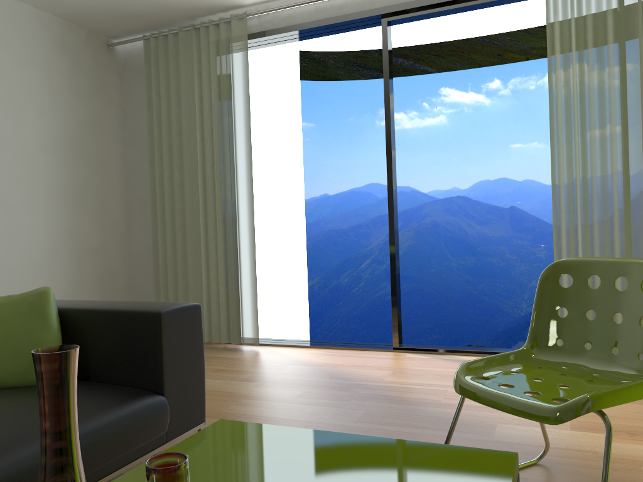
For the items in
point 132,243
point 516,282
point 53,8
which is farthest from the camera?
point 516,282

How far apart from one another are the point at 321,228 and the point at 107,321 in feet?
26.9

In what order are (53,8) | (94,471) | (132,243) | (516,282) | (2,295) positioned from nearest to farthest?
1. (94,471)
2. (2,295)
3. (53,8)
4. (132,243)
5. (516,282)

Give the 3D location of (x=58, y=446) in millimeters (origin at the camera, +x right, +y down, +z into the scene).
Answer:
(-289, 226, 612)

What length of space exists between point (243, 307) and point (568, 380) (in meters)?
3.00

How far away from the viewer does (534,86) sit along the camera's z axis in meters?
9.38

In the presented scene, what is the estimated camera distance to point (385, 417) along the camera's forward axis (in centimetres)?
261

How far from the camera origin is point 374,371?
3464 millimetres

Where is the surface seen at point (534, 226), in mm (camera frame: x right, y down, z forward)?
(3599, -239, 9428)

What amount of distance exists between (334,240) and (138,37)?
596cm

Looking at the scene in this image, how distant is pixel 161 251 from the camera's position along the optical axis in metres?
4.65

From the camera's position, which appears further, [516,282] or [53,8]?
[516,282]

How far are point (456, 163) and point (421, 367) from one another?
6939 millimetres

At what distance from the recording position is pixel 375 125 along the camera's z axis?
10.2 m

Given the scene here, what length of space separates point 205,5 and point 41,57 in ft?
4.24

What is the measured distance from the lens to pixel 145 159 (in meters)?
4.86

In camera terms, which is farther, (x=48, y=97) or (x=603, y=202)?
(x=48, y=97)

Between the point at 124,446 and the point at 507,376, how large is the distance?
1.19 metres

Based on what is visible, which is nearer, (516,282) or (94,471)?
(94,471)

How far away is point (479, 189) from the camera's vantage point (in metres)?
9.76

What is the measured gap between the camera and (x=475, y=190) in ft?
32.1

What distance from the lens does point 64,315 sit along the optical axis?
6.93 ft

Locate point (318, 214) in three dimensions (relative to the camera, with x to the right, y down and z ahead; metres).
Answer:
(-0.06, -0.49, 10.18)
